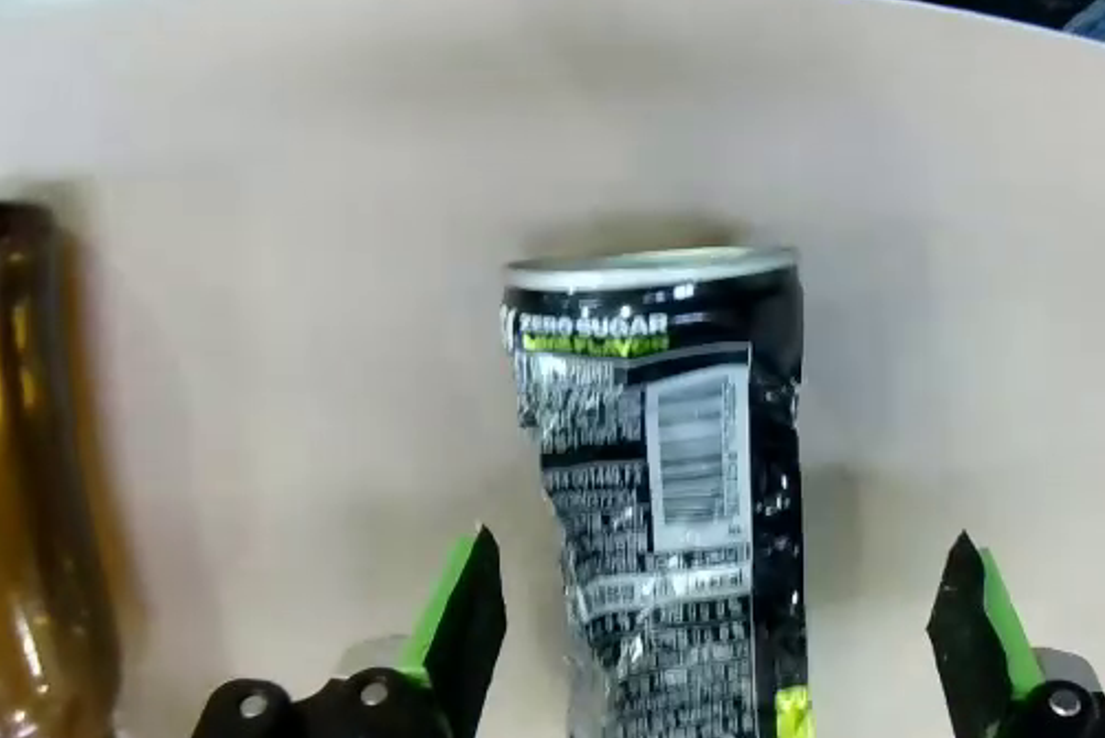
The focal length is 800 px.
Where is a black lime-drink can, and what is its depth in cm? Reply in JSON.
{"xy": [654, 362], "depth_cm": 11.4}
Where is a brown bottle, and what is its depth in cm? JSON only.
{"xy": [34, 633], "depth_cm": 12.7}
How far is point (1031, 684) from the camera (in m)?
0.099
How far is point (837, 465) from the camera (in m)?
0.171
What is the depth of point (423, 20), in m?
0.147
